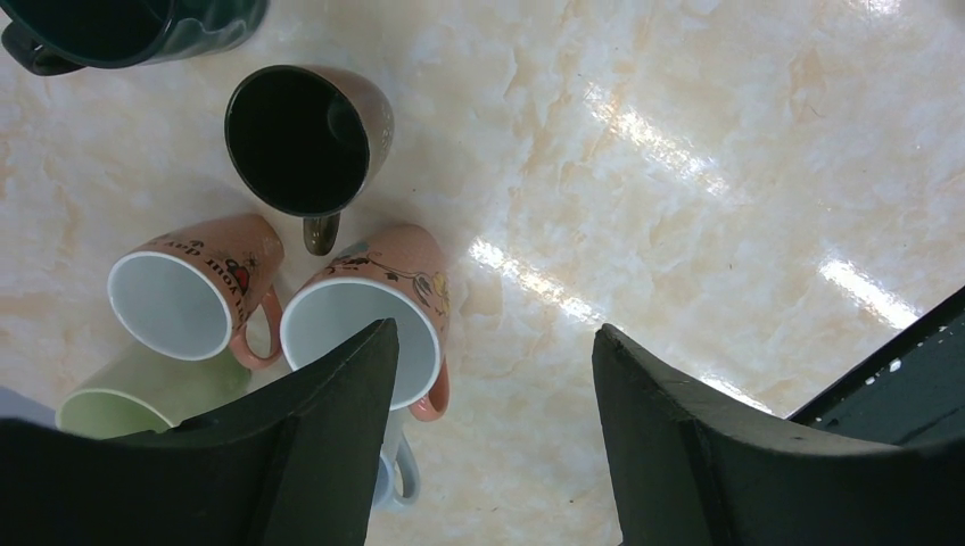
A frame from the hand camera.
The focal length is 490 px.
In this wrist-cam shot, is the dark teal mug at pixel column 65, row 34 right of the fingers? No.
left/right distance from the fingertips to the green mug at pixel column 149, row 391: My estimate is 21 cm to the left.
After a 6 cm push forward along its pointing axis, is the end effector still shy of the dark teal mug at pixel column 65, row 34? Yes.
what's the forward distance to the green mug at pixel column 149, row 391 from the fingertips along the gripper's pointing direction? 6 cm.
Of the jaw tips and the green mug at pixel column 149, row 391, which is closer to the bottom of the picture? The green mug at pixel column 149, row 391 is nearer the bottom of the picture than the jaw tips.
